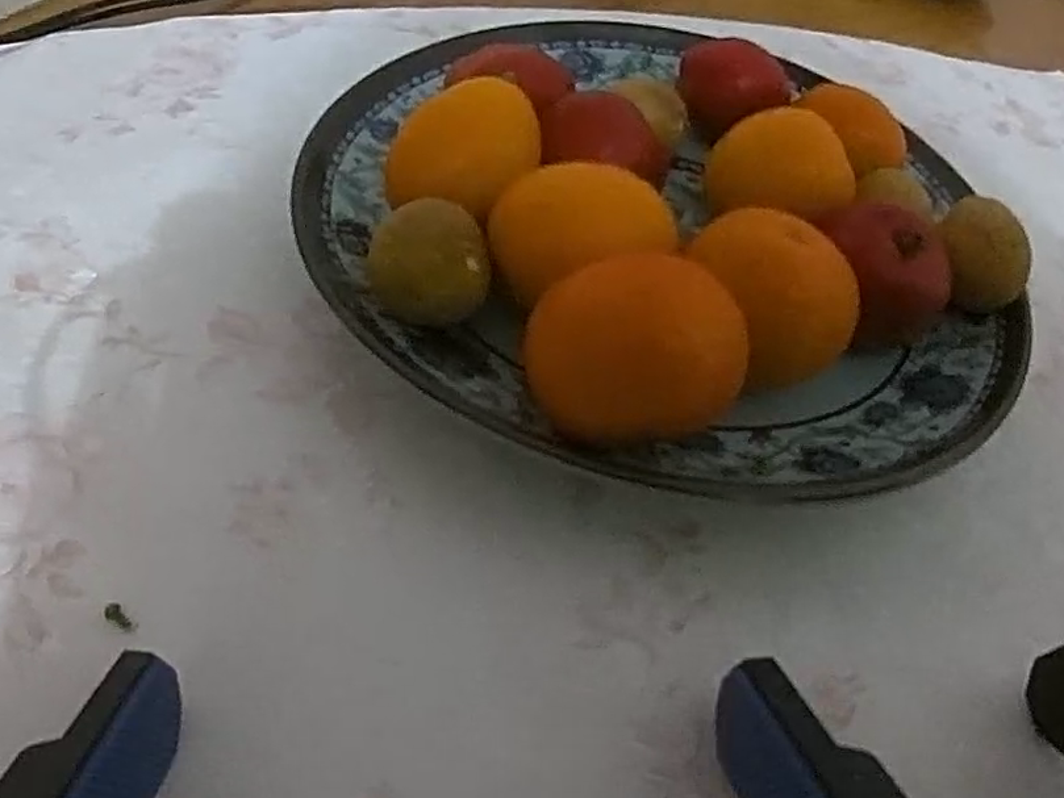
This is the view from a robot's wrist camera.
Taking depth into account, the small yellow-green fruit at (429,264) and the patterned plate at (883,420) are 3.6 inches apart.
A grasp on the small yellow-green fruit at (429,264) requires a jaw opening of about 0.9 inches.
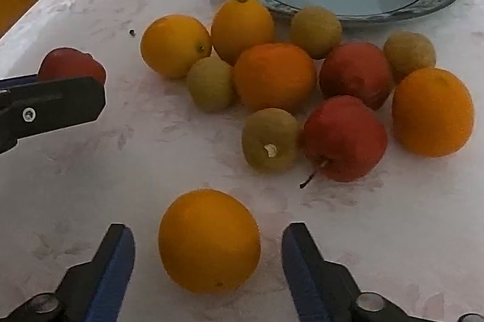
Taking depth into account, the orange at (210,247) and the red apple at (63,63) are 3.8 inches apart.
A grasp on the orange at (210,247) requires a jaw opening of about 1.3 inches.
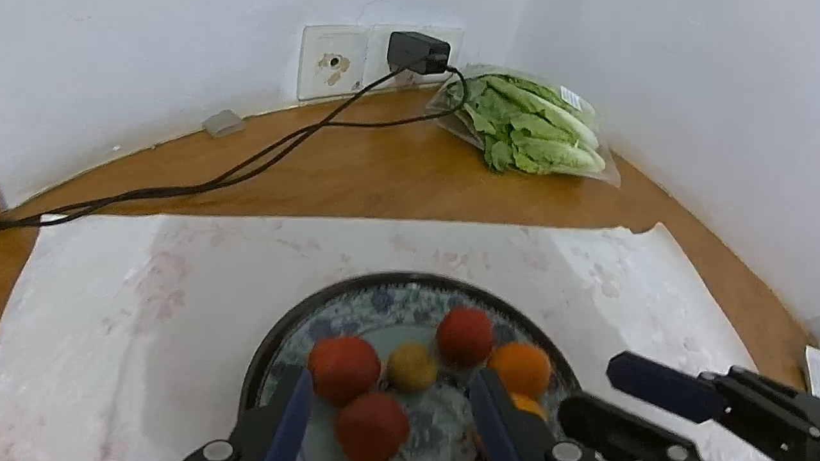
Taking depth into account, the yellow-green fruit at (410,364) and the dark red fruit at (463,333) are 1.3 inches apart.
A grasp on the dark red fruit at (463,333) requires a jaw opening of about 1.1 inches.
